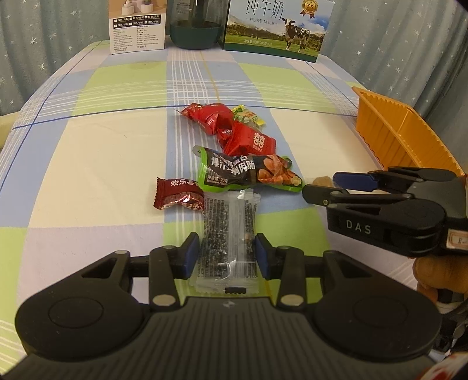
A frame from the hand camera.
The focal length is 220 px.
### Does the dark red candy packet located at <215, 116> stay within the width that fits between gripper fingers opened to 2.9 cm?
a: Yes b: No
b: No

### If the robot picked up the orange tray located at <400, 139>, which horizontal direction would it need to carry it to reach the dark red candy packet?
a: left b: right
a: left

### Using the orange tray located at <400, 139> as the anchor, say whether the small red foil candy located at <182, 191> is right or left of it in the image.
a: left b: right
a: left

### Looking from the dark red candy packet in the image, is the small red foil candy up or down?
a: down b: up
a: down

